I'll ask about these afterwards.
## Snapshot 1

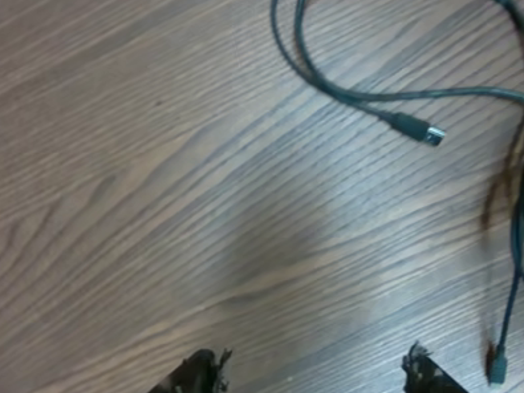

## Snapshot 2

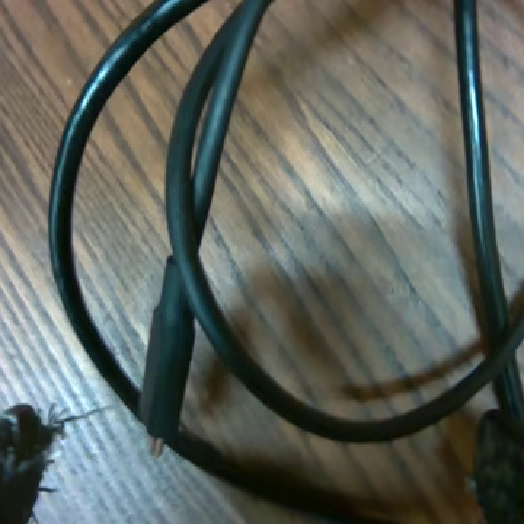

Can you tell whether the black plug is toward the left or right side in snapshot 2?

Left.

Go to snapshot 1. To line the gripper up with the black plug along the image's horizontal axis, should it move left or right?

Right.

